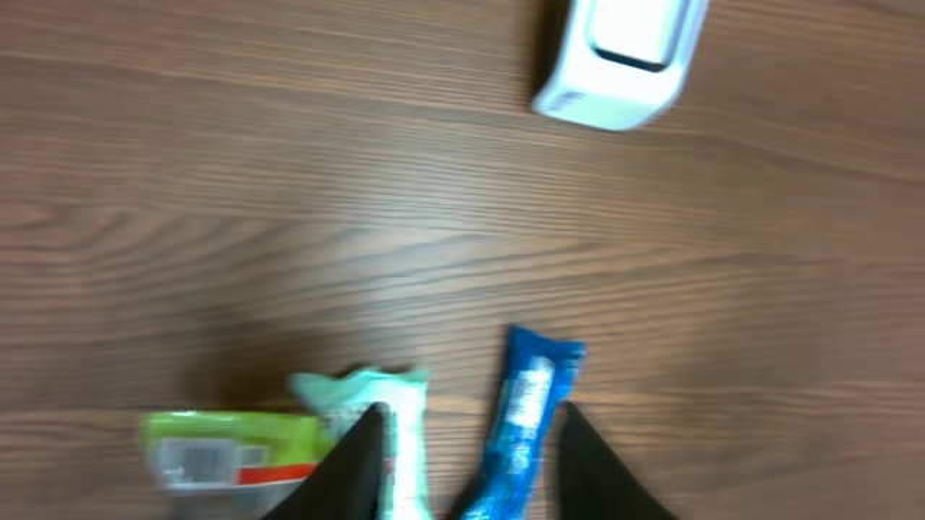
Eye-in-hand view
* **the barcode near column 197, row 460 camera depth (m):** 0.235
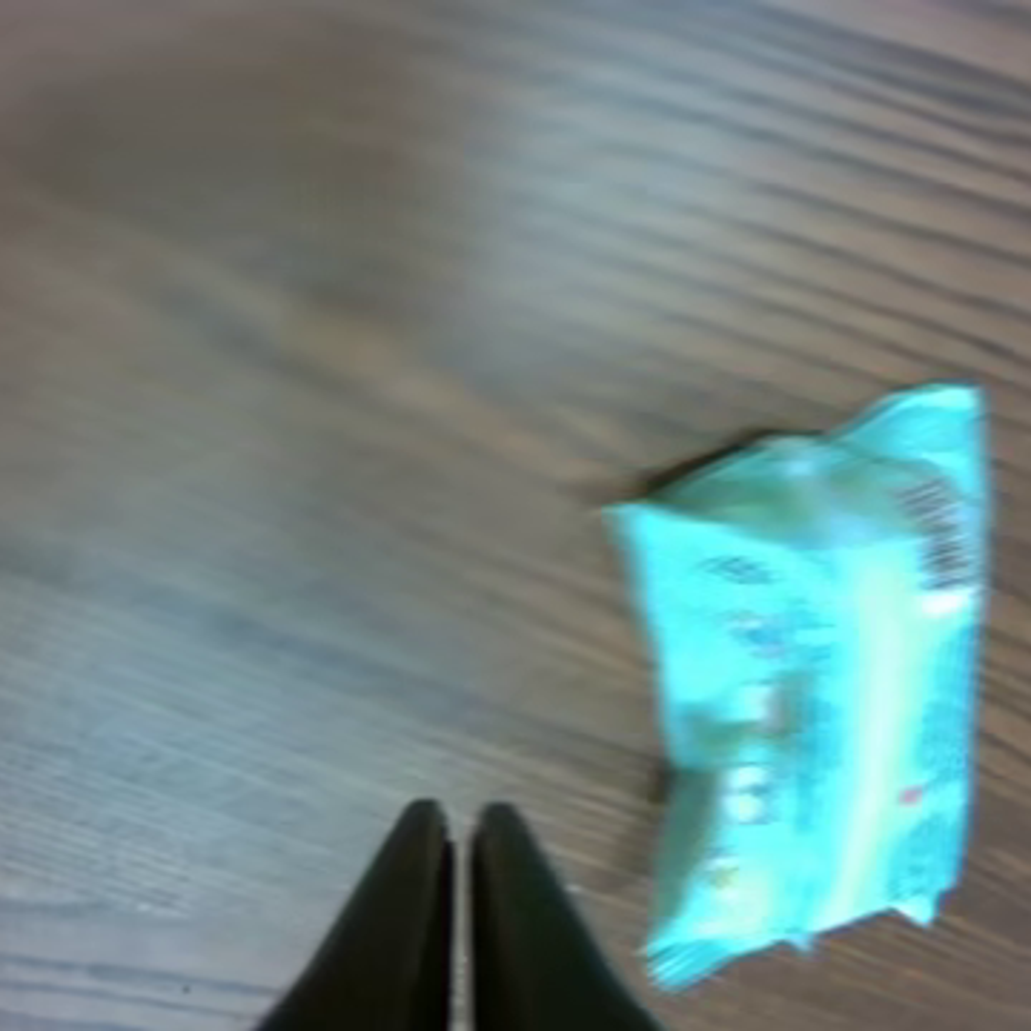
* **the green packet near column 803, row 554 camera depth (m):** 0.192
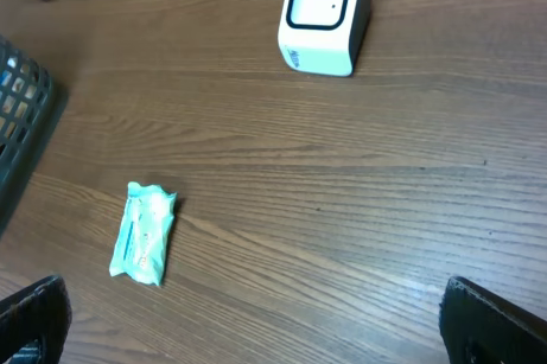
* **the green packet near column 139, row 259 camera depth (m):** 0.486
